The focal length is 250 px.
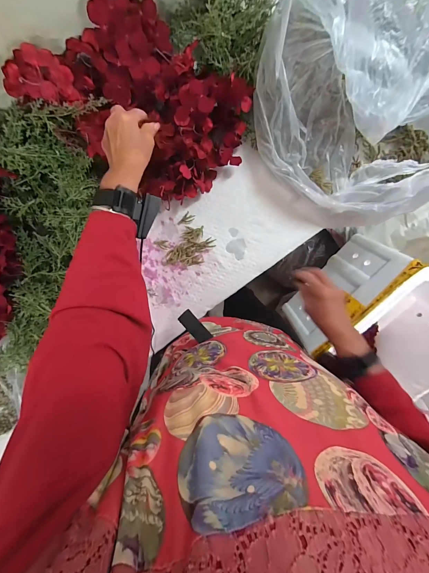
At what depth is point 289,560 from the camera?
161mm

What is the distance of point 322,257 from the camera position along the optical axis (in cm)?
113.6

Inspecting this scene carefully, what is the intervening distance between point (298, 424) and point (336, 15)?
0.520 m

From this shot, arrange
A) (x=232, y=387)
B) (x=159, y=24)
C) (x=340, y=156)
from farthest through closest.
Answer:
(x=340, y=156) → (x=159, y=24) → (x=232, y=387)

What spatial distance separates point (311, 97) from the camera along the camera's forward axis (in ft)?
1.460

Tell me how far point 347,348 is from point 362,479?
0.255 metres

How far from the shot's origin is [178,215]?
0.544 m

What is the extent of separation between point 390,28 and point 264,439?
63.5 centimetres

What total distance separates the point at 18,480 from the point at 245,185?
547 millimetres

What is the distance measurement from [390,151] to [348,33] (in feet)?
0.934

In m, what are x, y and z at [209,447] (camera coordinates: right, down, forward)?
(-0.005, 0.128, 0.221)

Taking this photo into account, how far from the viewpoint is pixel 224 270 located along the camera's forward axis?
57.5 cm

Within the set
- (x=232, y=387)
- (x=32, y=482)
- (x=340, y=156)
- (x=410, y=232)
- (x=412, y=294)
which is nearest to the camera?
(x=32, y=482)

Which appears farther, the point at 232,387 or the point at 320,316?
the point at 320,316

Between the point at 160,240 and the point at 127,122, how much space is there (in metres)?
0.251

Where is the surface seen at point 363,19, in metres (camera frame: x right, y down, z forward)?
(0.240, -0.430, 0.373)

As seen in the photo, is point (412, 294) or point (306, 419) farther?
point (412, 294)

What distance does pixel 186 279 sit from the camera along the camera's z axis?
574mm

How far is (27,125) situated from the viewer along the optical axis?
39.1 centimetres

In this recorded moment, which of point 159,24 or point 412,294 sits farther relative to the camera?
point 412,294

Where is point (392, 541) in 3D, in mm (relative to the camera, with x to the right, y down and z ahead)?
(107, 151, 175)

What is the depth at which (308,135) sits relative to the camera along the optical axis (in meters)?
0.477

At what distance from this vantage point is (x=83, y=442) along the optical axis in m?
0.214
